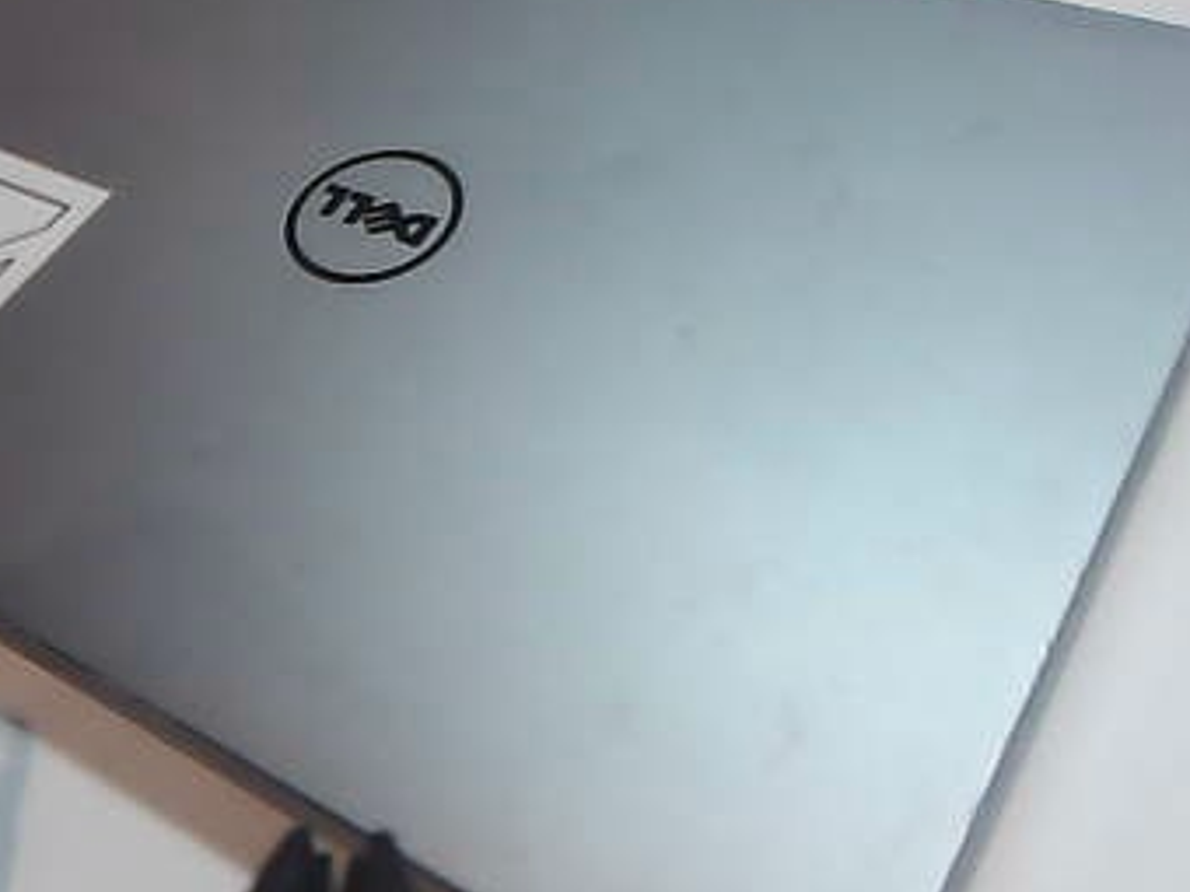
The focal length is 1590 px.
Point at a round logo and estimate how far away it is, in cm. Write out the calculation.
Pixel: (369, 215)
Edges: (290, 246), (462, 189)
Apparent size = √((462 − 290)² + (246 − 189)²) = 181 px
Physical size ≈ 4.0 cm
Depth = focal length × physical size ÷ apparent size = 1590 × 4.0 ÷ 181 = 35.1 cm
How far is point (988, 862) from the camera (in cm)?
25.0
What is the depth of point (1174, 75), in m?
0.33
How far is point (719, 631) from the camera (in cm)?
26.4
